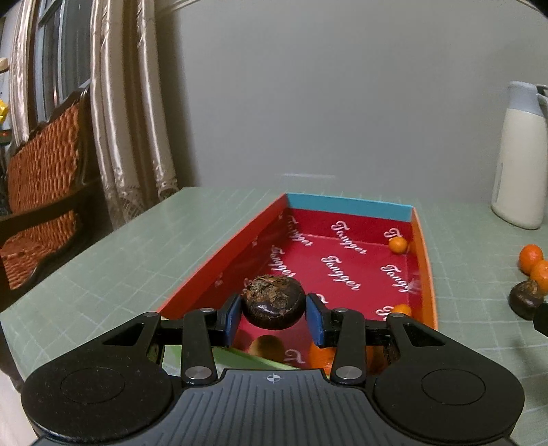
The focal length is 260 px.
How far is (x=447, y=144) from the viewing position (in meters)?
0.43

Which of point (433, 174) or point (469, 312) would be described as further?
point (433, 174)

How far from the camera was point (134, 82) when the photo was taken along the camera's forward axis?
0.52 m

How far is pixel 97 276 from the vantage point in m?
0.30

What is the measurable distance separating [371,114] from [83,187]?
780mm

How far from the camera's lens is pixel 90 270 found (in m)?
0.31

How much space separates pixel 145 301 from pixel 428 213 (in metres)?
0.46

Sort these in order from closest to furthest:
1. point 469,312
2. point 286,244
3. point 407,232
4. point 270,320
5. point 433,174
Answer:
point 270,320, point 469,312, point 407,232, point 286,244, point 433,174

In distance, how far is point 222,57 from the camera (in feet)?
1.70

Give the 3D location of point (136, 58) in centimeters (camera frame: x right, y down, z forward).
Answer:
(-37.3, -48.6, 49.6)

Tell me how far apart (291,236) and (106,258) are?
0.29m

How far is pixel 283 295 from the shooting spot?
143mm

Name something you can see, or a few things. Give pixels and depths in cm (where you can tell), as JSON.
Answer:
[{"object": "small orange fruit", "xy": [398, 244], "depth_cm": 28.8}, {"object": "wicker chair", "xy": [41, 161]}, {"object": "red box", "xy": [356, 209], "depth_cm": 31.4}, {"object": "dark brown wrinkled fruit", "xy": [273, 301], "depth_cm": 14.0}, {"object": "curtain", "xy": [134, 113], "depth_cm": 55.5}]

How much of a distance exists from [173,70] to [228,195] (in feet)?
1.38

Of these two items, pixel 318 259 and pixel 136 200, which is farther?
pixel 136 200

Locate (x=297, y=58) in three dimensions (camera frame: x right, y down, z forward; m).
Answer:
(0.051, -0.395, 0.466)

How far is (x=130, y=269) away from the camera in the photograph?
30.9 cm

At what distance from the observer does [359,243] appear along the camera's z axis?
1.072 ft
